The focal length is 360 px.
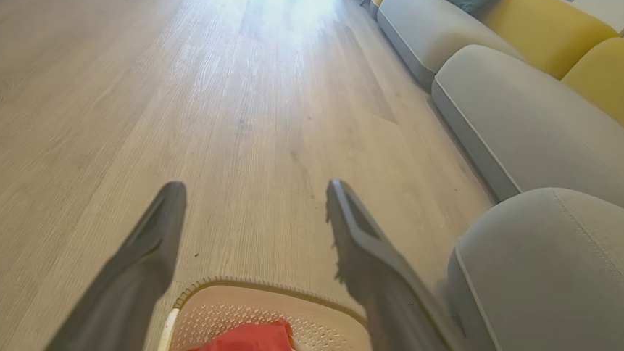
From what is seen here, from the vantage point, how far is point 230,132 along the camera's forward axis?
971 millimetres

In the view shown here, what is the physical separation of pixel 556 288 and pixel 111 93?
1021mm

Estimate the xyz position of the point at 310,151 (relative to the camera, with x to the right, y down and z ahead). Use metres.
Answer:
(-0.009, -0.073, 1.080)

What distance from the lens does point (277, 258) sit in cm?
73.7

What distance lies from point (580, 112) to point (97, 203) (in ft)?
5.12

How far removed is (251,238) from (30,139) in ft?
1.65

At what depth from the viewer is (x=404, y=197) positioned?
3.711 ft

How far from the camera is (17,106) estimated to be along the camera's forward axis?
0.69 meters

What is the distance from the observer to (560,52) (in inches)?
77.12

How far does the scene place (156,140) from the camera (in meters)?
0.82

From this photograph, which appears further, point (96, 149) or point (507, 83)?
point (507, 83)

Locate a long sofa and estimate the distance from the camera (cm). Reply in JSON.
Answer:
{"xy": [529, 115], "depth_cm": 130.4}

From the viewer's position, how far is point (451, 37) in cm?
191.1

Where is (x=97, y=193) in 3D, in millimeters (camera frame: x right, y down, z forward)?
(-416, 37, 643)

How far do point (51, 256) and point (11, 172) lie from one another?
20.1 centimetres

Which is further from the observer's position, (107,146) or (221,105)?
(221,105)

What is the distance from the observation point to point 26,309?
464 millimetres

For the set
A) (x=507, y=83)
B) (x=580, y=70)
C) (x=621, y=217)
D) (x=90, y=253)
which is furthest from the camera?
(x=580, y=70)
